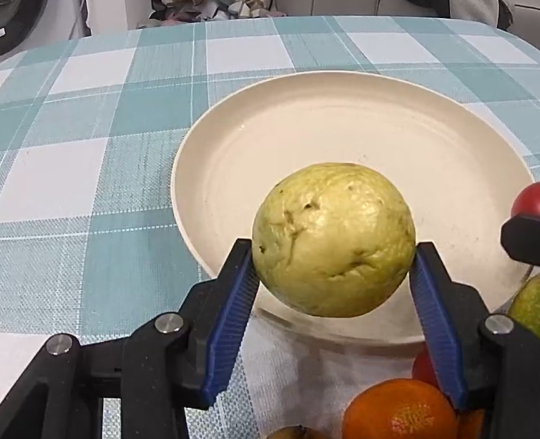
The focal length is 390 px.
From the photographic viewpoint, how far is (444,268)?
3.88 inches

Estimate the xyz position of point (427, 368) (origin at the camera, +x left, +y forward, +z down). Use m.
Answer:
(-0.054, 0.123, 0.056)

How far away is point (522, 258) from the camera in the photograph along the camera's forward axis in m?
0.12

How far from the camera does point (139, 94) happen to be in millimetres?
286

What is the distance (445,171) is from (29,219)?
25.7 cm

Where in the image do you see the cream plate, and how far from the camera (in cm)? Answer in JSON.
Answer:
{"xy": [344, 144], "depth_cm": 23.5}

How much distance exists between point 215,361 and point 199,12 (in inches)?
60.33

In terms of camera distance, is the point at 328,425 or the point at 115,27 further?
the point at 115,27

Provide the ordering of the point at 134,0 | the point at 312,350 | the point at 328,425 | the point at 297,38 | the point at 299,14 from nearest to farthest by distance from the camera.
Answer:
the point at 328,425, the point at 312,350, the point at 297,38, the point at 299,14, the point at 134,0

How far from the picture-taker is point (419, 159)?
226mm

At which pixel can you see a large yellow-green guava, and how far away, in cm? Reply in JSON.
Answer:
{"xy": [334, 239], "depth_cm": 9.6}

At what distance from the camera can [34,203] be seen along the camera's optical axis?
0.683ft

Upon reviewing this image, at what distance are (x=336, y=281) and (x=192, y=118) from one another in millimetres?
201

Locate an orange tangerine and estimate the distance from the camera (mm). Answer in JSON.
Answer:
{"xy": [398, 429], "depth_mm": 97}

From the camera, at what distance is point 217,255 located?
174 millimetres

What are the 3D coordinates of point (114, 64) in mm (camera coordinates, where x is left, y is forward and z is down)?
(153, 323, -138)

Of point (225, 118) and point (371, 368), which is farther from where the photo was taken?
point (225, 118)

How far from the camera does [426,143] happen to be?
0.24 metres

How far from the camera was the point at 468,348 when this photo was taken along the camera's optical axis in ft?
0.23

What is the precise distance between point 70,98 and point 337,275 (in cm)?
28.9
